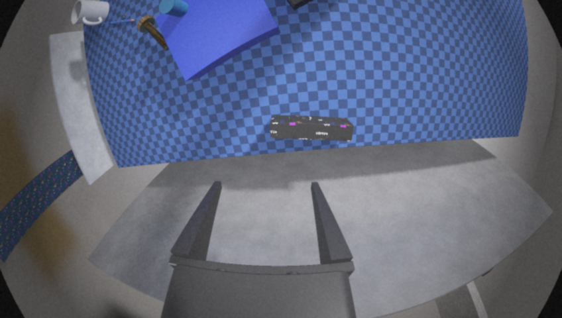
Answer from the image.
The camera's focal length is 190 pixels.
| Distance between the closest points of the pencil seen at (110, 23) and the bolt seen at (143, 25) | 2.3 inches |
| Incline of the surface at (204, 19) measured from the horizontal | 0 degrees |
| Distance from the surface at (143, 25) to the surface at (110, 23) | 7.8 inches |
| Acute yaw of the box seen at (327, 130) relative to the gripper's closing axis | 1 degree |
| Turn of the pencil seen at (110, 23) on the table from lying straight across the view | 16 degrees |
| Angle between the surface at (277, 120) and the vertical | 2 degrees |
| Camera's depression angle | 61 degrees |
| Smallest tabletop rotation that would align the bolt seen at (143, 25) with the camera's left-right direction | 49 degrees |
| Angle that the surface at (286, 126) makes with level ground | 1 degree |
